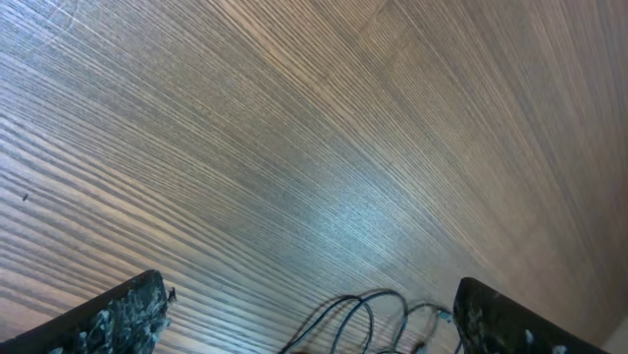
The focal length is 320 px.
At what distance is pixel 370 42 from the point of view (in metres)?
0.248

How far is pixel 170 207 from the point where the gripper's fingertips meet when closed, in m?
0.167

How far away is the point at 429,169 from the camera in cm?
31.9

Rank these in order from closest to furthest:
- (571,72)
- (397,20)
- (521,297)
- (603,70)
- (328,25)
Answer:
(328,25) < (397,20) < (571,72) < (603,70) < (521,297)

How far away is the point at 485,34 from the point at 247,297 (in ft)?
1.055

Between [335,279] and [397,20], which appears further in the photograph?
[335,279]

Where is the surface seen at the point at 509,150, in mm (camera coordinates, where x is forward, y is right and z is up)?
(361, 223, 31)

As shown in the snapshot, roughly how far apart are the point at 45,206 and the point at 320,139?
0.189 m

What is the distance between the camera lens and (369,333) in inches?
14.43

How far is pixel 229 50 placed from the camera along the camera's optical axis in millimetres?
209

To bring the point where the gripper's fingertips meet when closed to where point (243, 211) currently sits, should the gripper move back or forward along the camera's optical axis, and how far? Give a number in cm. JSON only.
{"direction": "forward", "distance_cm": 15.6}

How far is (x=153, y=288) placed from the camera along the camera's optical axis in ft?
0.291

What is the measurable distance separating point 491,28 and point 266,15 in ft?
0.703

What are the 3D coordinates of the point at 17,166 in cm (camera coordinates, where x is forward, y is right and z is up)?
(18.3, -17.3, 0.7)

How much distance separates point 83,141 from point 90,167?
0.056 feet

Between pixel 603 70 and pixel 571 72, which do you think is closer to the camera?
pixel 571 72

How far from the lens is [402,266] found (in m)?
0.351

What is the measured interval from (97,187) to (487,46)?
0.343 meters

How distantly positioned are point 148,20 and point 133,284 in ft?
0.549

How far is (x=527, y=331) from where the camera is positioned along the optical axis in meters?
0.065

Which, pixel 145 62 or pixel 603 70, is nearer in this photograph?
pixel 145 62

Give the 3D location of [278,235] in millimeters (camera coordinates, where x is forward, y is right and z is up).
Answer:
(271, -31, -49)

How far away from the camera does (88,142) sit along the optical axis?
0.193 m

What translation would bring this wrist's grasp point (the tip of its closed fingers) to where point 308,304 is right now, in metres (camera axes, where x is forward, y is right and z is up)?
(0.217, -0.005, -0.090)

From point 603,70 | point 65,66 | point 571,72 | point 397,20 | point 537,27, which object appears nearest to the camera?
point 65,66

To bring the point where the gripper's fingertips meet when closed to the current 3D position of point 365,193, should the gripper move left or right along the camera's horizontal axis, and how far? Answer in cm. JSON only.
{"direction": "right", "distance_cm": 4.8}

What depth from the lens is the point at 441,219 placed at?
351 mm
